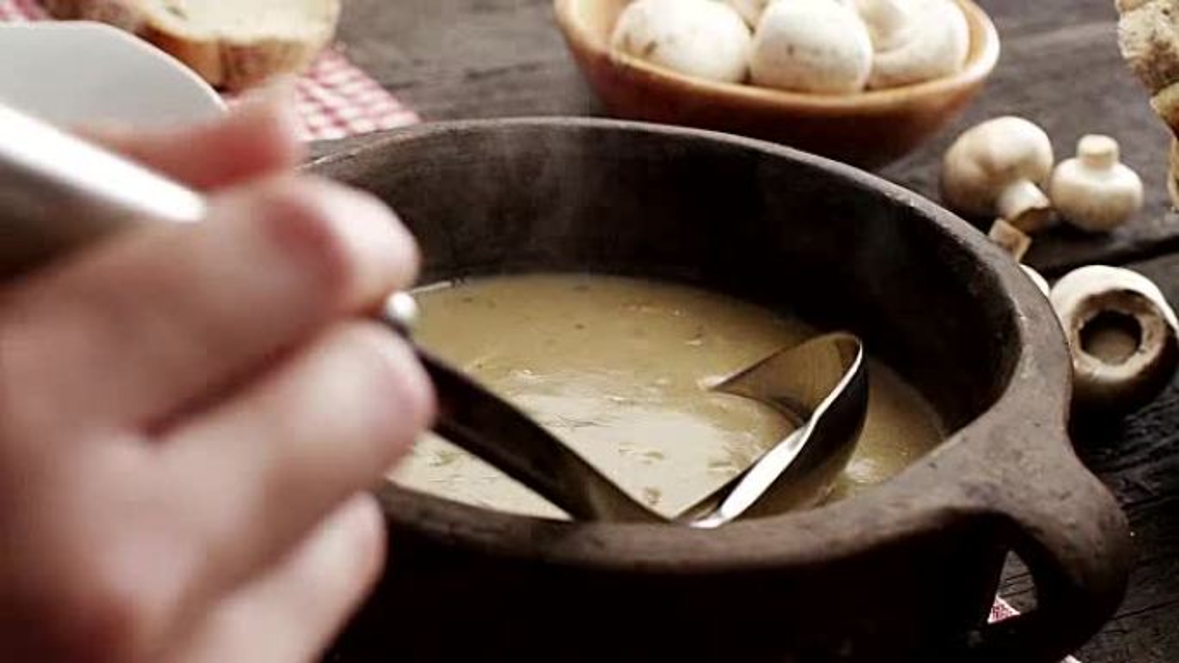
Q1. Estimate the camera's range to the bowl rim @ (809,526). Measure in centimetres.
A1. 60.6 centimetres

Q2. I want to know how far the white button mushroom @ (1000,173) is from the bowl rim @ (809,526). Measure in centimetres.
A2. 46.2 centimetres

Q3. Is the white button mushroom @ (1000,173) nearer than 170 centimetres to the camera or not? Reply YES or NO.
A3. YES

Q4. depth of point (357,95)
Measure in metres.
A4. 1.151 metres

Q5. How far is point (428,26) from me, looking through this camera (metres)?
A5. 1.273 metres

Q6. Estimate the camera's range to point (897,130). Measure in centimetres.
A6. 106.1 centimetres

